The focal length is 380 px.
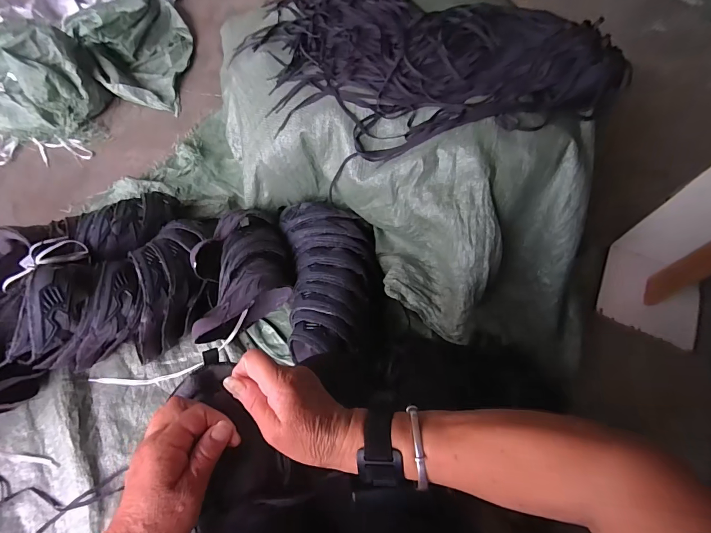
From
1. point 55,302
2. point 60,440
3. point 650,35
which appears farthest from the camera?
point 650,35

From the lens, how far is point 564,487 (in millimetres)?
248

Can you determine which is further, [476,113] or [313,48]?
[313,48]

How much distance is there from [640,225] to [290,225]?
0.81 metres

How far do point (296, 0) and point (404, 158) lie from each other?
46.7 centimetres

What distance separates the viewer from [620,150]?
1.64m

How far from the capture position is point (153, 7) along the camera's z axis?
1.35 meters

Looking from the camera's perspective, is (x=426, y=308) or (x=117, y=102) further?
(x=117, y=102)

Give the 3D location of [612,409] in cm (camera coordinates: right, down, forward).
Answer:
(54.9, 31.0, 85.2)

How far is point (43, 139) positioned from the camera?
41.42 inches

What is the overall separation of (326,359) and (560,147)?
557 millimetres

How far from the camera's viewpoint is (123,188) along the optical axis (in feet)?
3.17

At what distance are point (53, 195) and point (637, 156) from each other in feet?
6.61

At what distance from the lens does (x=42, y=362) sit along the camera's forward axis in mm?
658

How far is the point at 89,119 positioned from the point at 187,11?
64.4 centimetres

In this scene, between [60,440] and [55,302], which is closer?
[55,302]

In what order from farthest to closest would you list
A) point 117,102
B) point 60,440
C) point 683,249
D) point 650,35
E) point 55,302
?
point 650,35 → point 117,102 → point 683,249 → point 60,440 → point 55,302

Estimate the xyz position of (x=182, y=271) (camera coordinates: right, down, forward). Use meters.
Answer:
(-0.352, 0.011, 0.742)

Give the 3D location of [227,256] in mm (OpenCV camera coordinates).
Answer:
(-262, -19, 752)

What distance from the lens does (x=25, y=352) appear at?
604 mm

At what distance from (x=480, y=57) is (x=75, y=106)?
109.9 cm

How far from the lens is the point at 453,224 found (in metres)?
0.67

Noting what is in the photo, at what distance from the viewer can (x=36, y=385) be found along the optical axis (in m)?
0.72
